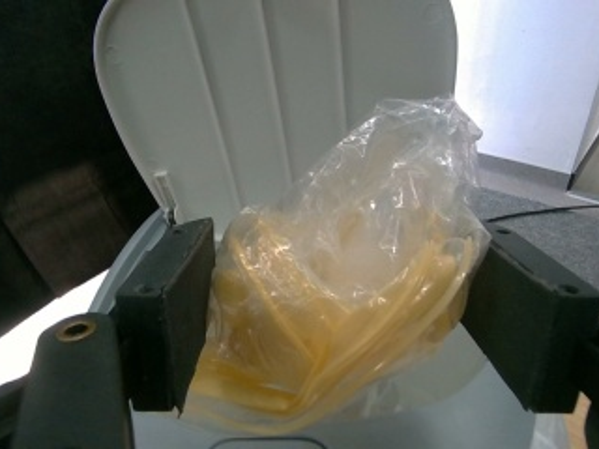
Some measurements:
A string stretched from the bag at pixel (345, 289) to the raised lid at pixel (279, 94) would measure 138 millimetres.
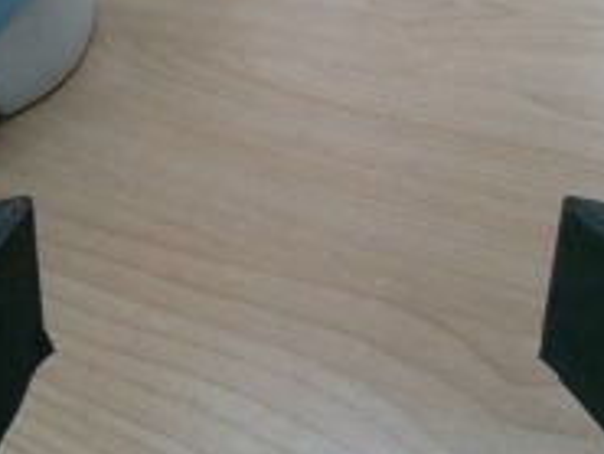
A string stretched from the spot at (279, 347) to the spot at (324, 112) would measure 100 millimetres.
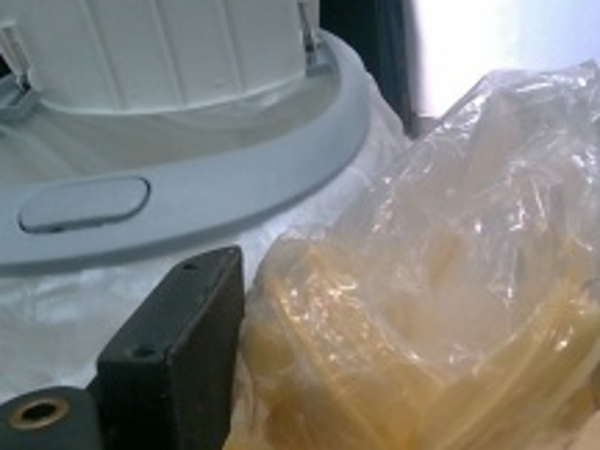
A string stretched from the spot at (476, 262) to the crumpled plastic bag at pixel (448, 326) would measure 11 millimetres.
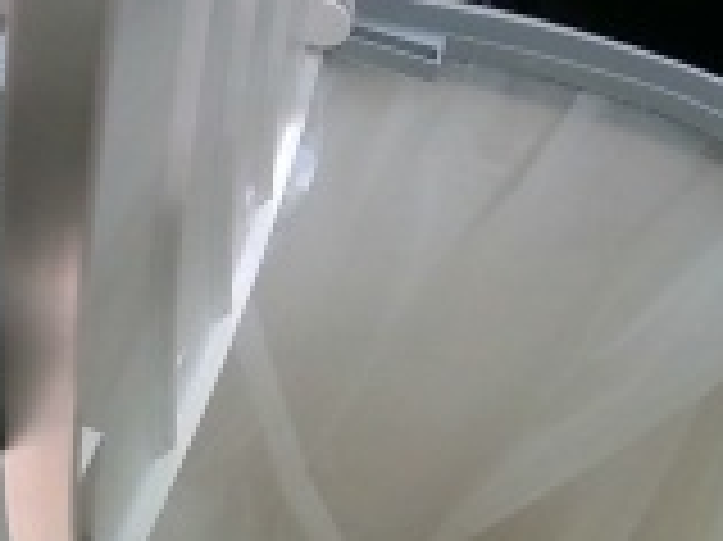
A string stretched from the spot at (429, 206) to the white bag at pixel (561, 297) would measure 43 millimetres.
